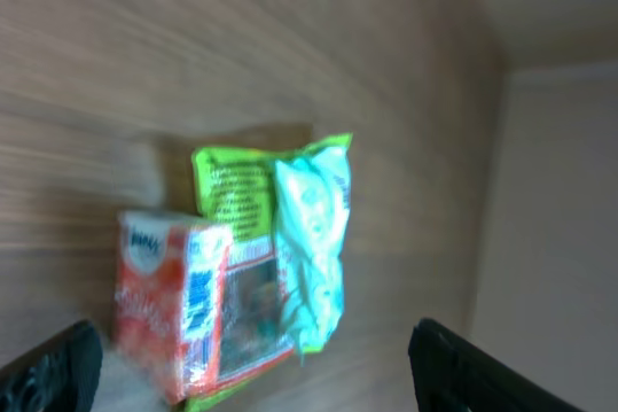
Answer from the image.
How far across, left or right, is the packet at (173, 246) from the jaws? 3.3 cm left
